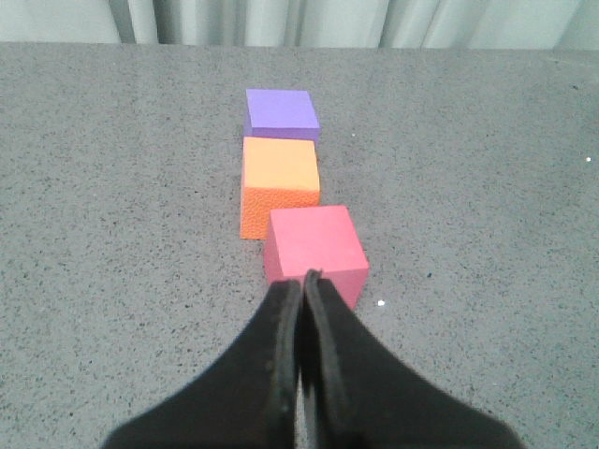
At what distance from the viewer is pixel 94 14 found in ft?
1.802

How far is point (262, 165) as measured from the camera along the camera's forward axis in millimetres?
358

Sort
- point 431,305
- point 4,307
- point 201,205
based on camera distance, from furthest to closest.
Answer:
point 201,205 → point 431,305 → point 4,307

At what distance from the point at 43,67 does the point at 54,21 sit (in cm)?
7.0

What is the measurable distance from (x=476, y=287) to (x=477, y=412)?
1.105 feet

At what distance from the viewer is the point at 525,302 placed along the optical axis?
372 millimetres

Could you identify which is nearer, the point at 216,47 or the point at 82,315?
the point at 82,315

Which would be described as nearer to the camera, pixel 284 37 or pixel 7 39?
pixel 7 39

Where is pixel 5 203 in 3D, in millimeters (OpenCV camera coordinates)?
(-239, 0, 375)

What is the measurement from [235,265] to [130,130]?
0.196 meters

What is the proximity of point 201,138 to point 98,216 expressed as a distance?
5.24 inches

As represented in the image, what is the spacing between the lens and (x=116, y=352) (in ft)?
0.986

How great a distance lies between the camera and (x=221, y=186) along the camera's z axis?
0.421 metres

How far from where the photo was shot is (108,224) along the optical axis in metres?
0.373

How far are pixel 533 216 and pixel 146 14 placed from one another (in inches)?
19.58

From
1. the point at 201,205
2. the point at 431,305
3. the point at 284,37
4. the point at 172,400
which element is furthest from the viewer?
the point at 284,37

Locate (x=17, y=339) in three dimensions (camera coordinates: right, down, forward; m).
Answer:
(-0.182, 0.087, 0.298)

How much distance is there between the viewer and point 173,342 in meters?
0.310

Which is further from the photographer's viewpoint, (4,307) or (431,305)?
(431,305)

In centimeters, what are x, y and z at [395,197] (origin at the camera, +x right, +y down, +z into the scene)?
(9.2, -0.6, 44.2)

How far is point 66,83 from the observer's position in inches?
19.76

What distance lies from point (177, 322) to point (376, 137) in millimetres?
296

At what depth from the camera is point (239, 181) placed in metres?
0.429
